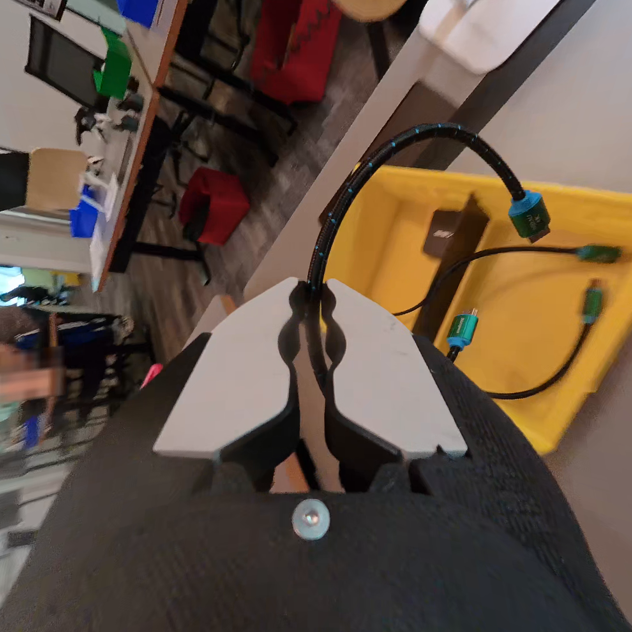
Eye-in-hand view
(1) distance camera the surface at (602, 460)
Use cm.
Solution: 30.3 cm
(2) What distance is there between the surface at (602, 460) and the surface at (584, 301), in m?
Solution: 0.150 m
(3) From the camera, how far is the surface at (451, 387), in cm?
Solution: 7.9 cm
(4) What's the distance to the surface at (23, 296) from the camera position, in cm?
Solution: 440.3 cm
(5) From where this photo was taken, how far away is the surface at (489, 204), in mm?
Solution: 323 mm
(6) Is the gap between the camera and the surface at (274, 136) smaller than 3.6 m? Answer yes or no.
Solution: Yes
